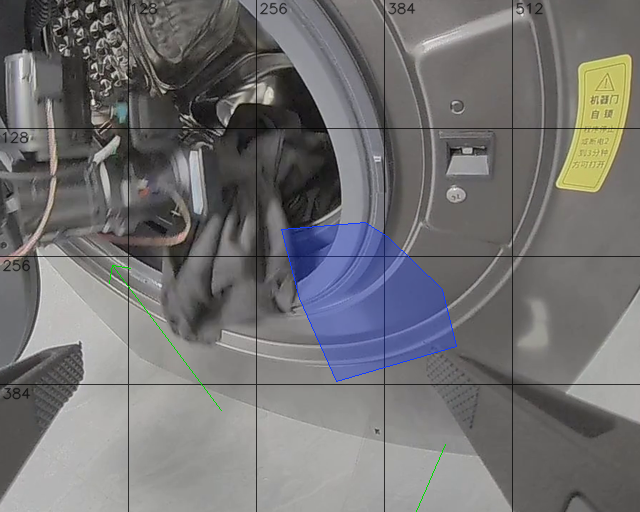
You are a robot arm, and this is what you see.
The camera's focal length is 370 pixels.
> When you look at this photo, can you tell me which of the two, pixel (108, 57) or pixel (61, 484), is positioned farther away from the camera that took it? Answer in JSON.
{"estimate": "pixel (61, 484)"}
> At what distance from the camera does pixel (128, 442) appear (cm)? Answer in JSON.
{"estimate_cm": 55}
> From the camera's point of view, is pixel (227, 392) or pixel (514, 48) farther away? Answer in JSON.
{"estimate": "pixel (227, 392)"}
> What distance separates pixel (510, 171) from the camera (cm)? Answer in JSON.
{"estimate_cm": 14}
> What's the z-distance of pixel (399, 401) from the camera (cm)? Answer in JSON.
{"estimate_cm": 36}
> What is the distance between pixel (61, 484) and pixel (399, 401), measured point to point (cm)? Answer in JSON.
{"estimate_cm": 57}
